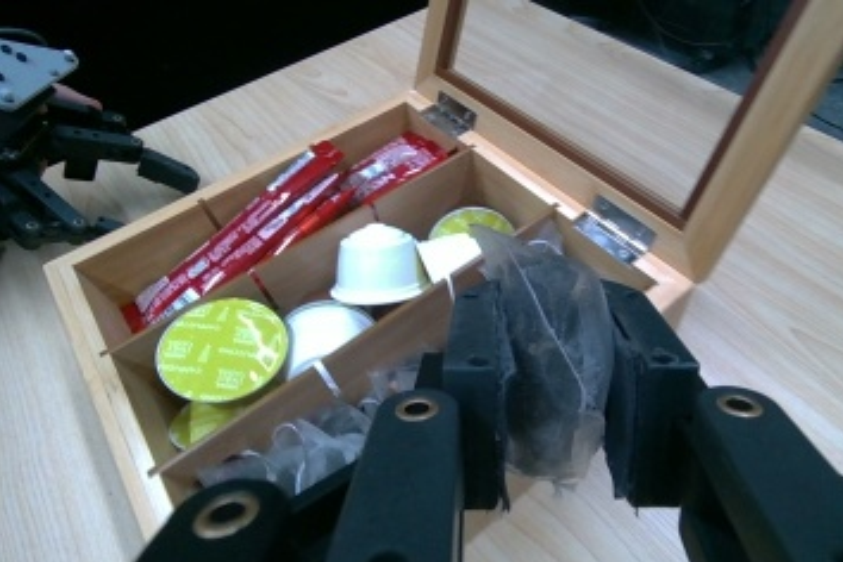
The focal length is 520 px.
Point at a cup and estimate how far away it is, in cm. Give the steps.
Pixel: (382, 279)
Endpoints: (336, 267), (419, 259)
Apparent size = √((419 - 336)² + (267 - 259)²) = 83 px
Actual size ≈ 4.2 cm
Distance = focal length · actual size / apparent size = 520 · 4.2 / 83 = 26.3 cm
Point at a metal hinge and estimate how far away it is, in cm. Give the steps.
Pixel: (608, 225)
Endpoints: (587, 212), (644, 251)
Apparent size = √((644 - 587)² + (251 - 212)²) = 69 px
Actual size ≈ 3.6 cm
Distance = focal length · actual size / apparent size = 520 · 3.6 / 69 = 27.1 cm
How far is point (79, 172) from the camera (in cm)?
37.6
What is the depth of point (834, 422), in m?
0.27
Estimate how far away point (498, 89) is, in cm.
30.5
